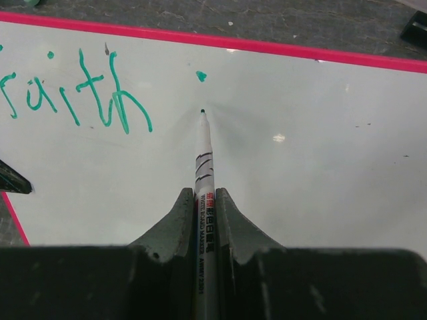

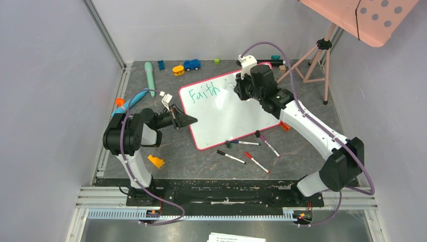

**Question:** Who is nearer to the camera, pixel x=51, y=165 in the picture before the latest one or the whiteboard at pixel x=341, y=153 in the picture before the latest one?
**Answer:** The whiteboard at pixel x=341, y=153 in the picture before the latest one.

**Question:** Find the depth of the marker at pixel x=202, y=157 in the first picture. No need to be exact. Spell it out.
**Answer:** Fifteen centimetres.

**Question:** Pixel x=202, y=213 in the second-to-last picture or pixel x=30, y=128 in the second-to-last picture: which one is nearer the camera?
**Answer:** Pixel x=202, y=213 in the second-to-last picture.

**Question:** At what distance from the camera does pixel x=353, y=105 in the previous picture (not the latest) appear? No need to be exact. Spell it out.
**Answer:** Seventeen centimetres.

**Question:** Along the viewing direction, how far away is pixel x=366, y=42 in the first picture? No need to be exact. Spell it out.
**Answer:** Forty-two centimetres.

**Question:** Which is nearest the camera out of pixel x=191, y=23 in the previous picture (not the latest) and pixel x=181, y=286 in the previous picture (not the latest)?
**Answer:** Pixel x=181, y=286 in the previous picture (not the latest).

